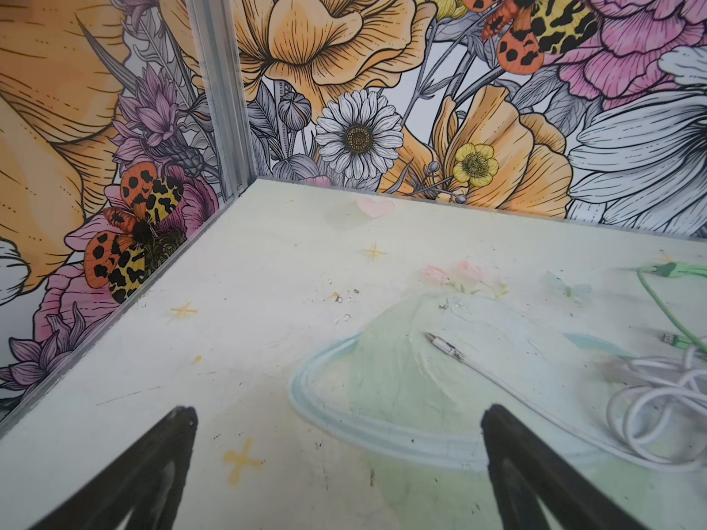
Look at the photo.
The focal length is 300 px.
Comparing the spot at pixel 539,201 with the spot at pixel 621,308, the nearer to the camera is the spot at pixel 621,308.
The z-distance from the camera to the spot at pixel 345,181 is 48 cm.
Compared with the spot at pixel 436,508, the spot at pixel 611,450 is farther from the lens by 3 cm.
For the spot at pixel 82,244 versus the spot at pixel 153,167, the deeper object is the spot at pixel 153,167.
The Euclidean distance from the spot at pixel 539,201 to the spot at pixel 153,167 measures 50 cm.
